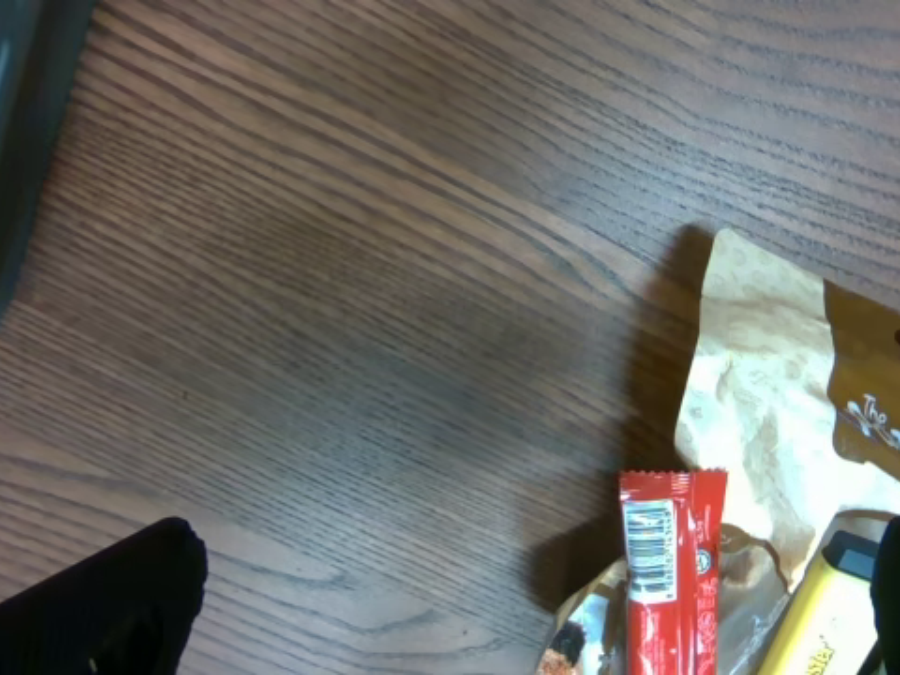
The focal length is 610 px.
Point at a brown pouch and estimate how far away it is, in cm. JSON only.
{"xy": [850, 415], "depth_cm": 18.4}
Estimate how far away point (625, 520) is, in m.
0.19
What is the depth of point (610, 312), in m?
0.22
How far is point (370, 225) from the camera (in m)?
0.21
